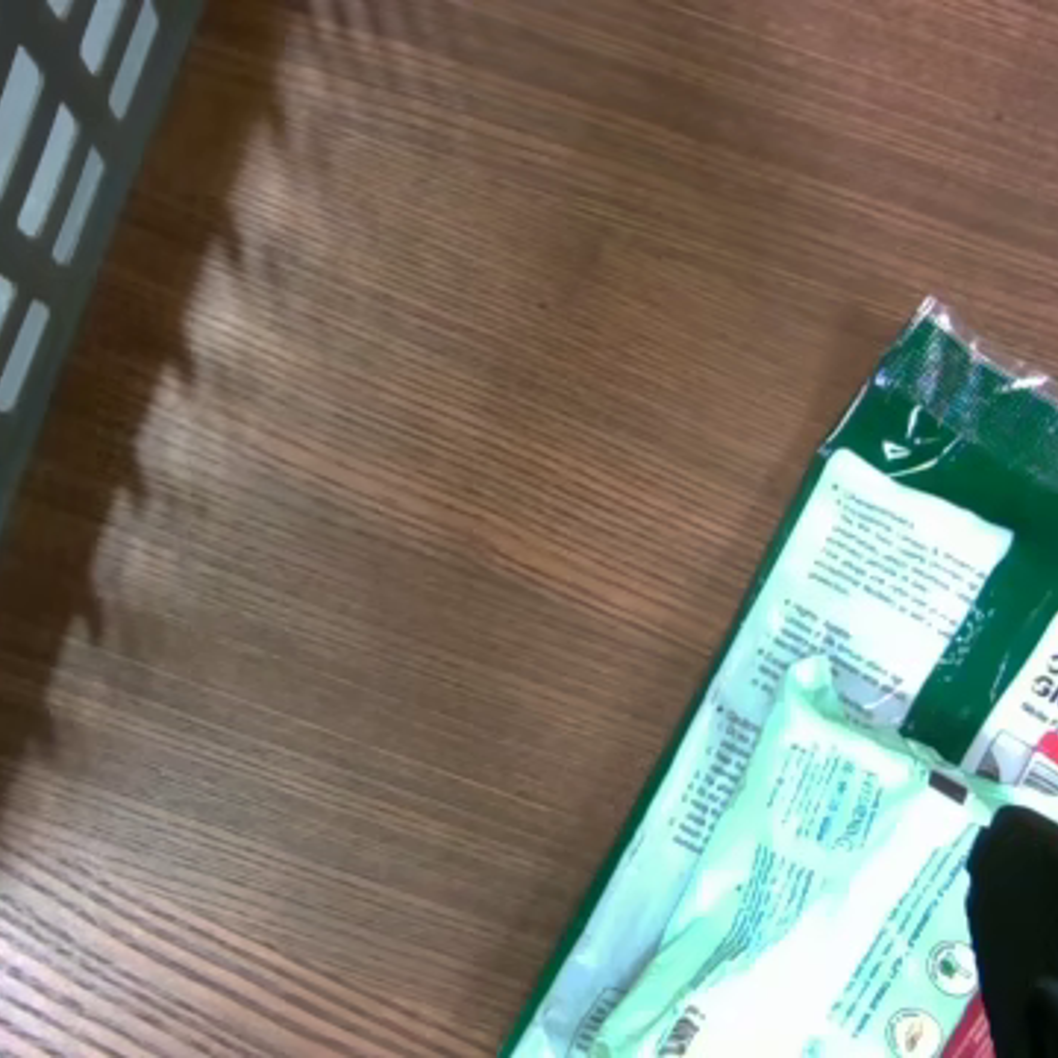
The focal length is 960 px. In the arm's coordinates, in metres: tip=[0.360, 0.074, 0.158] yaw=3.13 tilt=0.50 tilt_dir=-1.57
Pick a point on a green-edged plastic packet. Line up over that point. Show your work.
Green-edged plastic packet: pixel (1050, 592)
Going straight down, the gripper lands at: (474, 677)
Error right in the image ≈ 0.153 m
Error up in the image ≈ 0.026 m
Image right, in the arm's axes = (cos(yaw), sin(yaw)) = (cos(3.13), sin(3.13)) = (-1.000, 0.012)
Image up, in the arm's axes = (-sin(yaw), cos(yaw)) = (-0.012, -1.000)
Move = error right × image right + error up × image up = 0.153 × (-1.000, 0.012) + 0.026 × (-0.012, -1.000) = (-0.153, -0.024) m
New position = tip + move = (0.360, 0.074) + (-0.153, -0.024) = (0.207, 0.050) m
Distance to move = √((-0.153)² + (-0.024)²) = 0.155 m
Lined up to begin with (within 0.02 m)? 0.155 ≥ 0.02, so no
